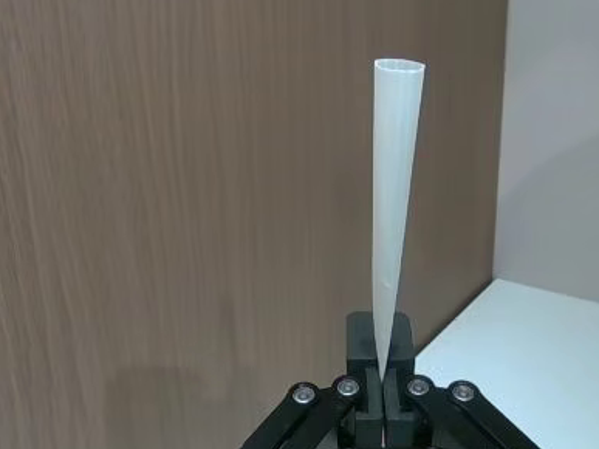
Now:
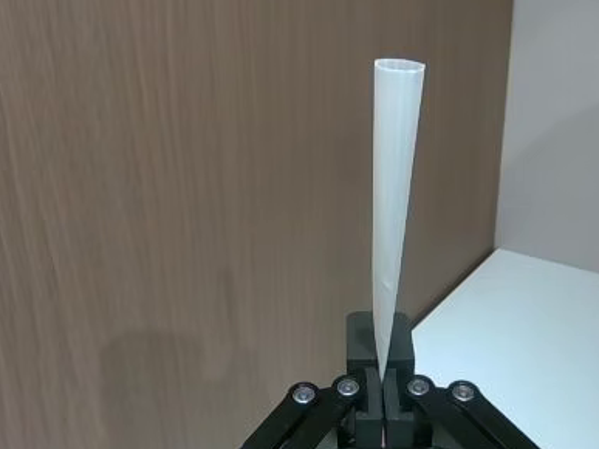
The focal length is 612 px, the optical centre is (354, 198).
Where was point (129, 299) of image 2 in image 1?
[136, 334]
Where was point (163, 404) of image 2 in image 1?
[168, 436]
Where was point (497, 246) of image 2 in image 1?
[495, 277]
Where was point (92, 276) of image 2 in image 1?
[101, 312]
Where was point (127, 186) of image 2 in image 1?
[135, 226]
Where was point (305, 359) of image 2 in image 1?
hidden
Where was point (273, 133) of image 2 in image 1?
[273, 172]
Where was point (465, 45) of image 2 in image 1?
[458, 81]
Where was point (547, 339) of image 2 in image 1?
[545, 367]
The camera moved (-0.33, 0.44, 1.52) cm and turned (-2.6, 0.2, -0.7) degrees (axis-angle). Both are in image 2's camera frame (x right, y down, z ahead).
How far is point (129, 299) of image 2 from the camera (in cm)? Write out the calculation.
Same point in image 1: (136, 334)
Lens distortion: small
With the camera's turn undone = (136, 334) rotated by (2.6, -0.2, 0.7) degrees = (134, 303)
Disparity in x = 134 - 129 = 5 px, too small to triangulate
Depth by eye ≈ 30.9 cm
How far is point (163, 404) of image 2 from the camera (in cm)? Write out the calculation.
Same point in image 1: (168, 436)
Lens distortion: small
With the camera's turn undone = (168, 436) rotated by (2.6, -0.2, 0.7) degrees = (166, 403)
Disparity in x = 166 - 163 = 3 px, too small to triangulate
Depth by eye ≈ 34.5 cm
